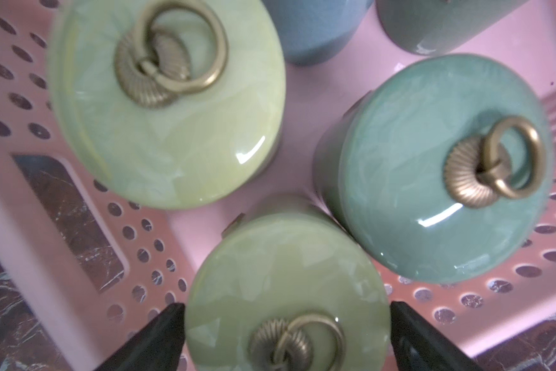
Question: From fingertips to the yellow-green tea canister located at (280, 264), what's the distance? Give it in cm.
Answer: 3.4

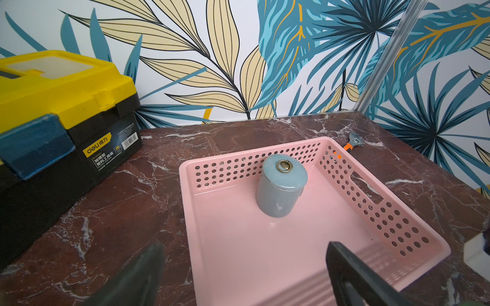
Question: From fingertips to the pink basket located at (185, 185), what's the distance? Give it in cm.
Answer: 18.7

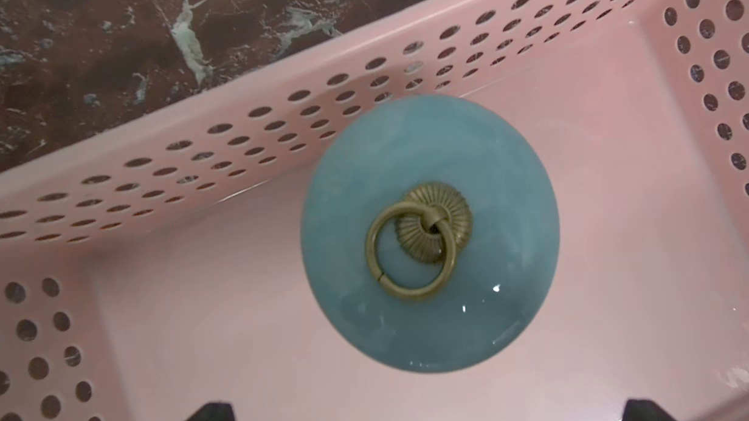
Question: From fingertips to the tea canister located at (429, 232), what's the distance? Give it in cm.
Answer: 4.2

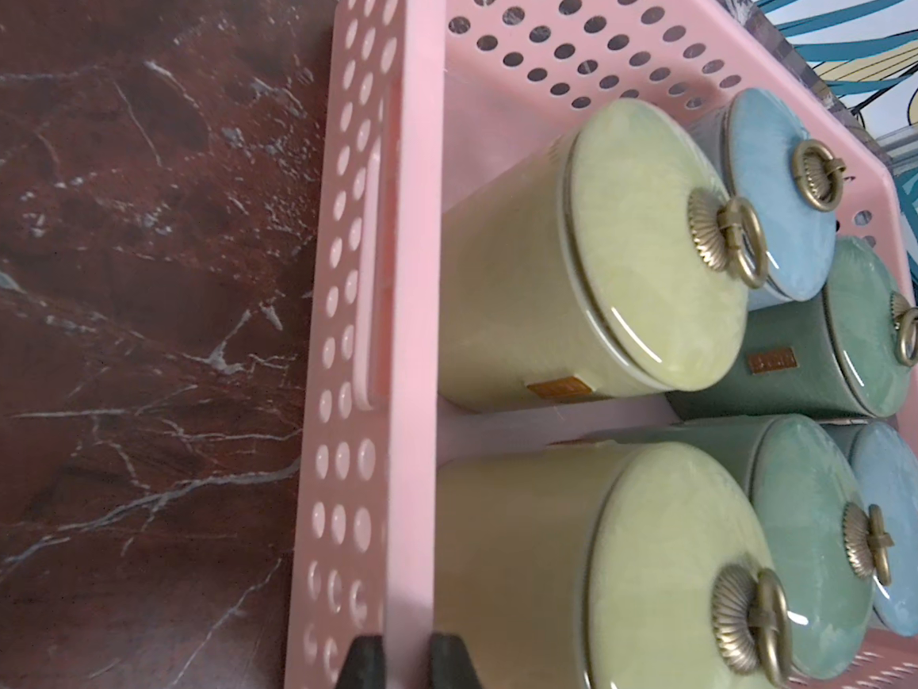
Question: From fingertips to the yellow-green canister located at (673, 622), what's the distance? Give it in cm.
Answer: 6.0

